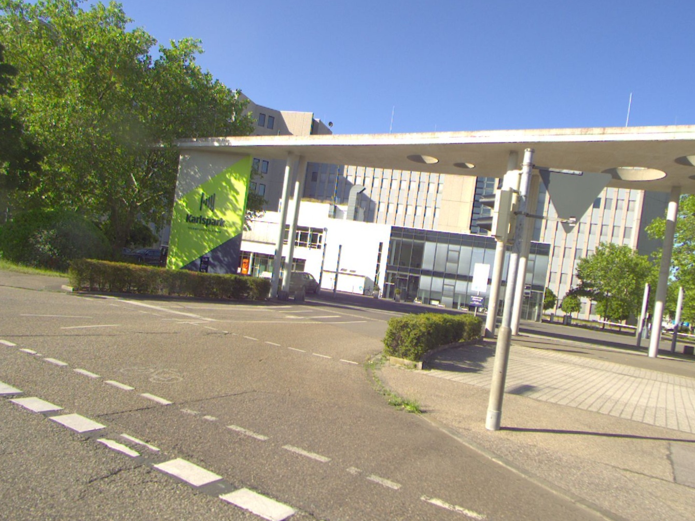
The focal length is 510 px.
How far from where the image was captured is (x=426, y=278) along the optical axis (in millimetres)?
55977

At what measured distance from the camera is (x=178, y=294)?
21.1m

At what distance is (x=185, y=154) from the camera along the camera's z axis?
32.0 metres

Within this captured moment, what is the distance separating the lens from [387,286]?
65.1 metres

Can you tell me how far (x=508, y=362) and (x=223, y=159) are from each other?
1087 inches

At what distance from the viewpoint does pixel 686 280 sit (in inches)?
1155

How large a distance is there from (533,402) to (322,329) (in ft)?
31.0

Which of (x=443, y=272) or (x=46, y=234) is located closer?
(x=46, y=234)

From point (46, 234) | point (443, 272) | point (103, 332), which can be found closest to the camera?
point (103, 332)

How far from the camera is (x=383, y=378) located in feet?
29.7

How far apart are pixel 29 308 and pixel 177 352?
5.57m

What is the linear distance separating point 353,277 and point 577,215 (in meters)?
51.6

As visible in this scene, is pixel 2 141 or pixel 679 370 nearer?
pixel 679 370

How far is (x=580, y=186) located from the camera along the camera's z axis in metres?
6.20

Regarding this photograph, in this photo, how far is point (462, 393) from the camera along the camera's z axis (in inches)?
327

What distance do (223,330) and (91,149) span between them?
26653 mm

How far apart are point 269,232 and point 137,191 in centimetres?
2628

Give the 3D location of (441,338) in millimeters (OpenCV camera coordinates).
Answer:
(2636, 2115, 14161)

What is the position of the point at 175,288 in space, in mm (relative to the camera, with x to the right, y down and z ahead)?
(-7015, 1111, 20986)

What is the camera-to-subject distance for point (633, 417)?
822cm

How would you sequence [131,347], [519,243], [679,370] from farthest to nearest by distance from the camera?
[679,370]
[131,347]
[519,243]

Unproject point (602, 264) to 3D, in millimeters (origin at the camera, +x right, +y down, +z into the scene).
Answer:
(28193, 506, 56182)

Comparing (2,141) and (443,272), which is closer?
(2,141)
